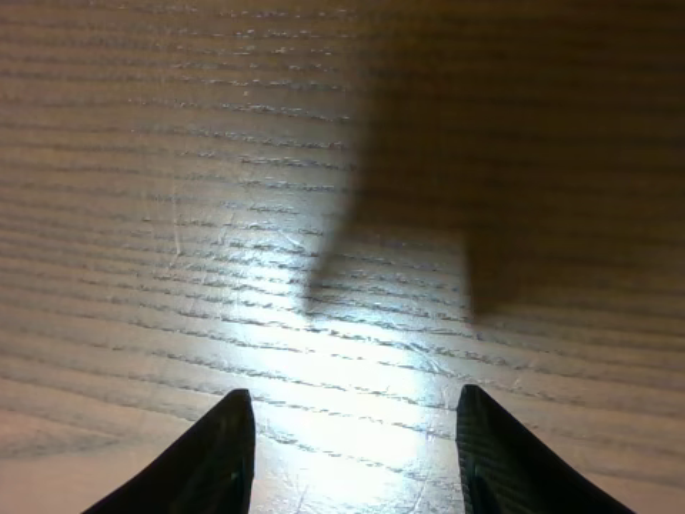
How much distance separates the camera from point <618, 150>? Spell it out. -> Nine centimetres.
How far does point <32, 307> lie from the point of view of this shot? Spell it out. -> Thirteen centimetres.
How far does point <640, 356> sit from point <618, 150>? Spell it out. -> Five centimetres.
Distance of point <601, 351> from the lens? Spell it out. -> Eleven centimetres.
